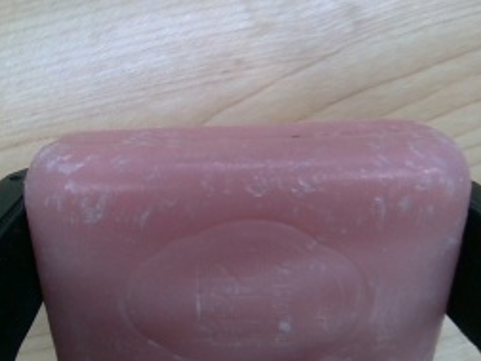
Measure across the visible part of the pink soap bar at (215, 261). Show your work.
True span ~ 7.6 cm
Edges: (39, 268), (457, 252)
Span in pixels = sqrt((457 - 39)**2 + (268 - 252)**2) = 418 px
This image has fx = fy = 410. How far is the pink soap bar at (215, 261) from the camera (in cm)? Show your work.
Distance from the camera = focal length * true span / span in pixels = 410 * 7.6 / 418 = 7.5 cm
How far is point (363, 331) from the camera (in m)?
0.08
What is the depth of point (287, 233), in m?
0.07
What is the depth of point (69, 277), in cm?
7.6
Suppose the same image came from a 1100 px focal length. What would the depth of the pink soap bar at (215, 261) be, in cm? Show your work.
Distance from the camera = focal length * true span / span in pixels = 1100 * 7.6 / 418 = 20.0 cm
